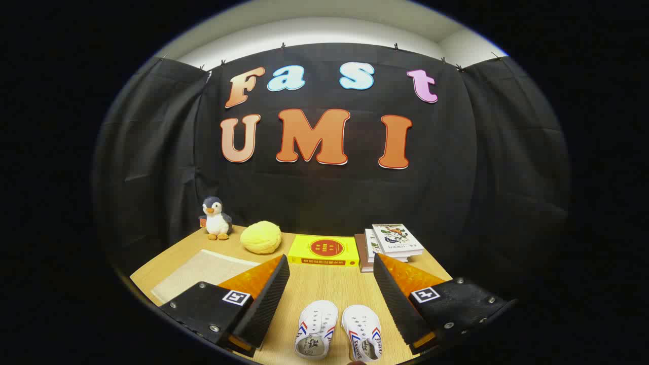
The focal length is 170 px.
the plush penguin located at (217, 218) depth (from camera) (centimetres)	64.7
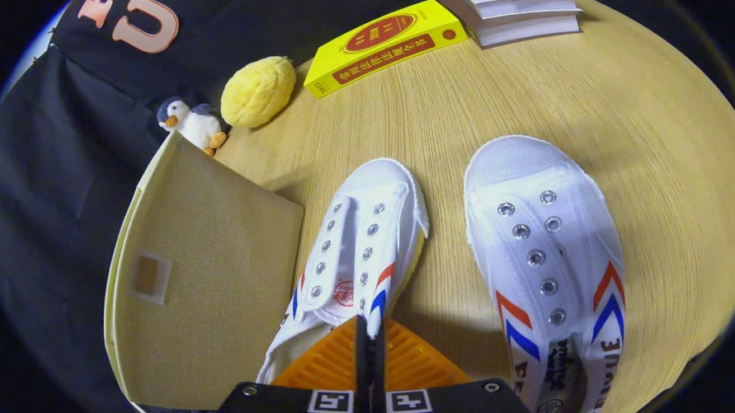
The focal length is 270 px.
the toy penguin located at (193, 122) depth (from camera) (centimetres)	57.3
